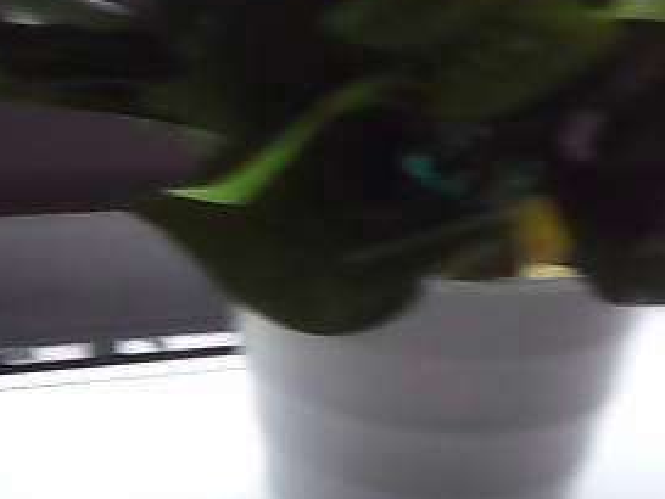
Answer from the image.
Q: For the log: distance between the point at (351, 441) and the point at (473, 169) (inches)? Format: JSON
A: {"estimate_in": 4.8}
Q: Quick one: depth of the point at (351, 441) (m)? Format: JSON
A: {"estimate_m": 0.376}
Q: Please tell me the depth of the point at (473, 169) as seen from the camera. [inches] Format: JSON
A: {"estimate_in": 11.6}
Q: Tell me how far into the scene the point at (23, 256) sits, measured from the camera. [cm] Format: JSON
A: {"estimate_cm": 67.9}
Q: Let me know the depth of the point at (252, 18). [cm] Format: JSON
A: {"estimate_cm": 27.5}
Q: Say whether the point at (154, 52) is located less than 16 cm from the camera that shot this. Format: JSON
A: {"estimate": false}
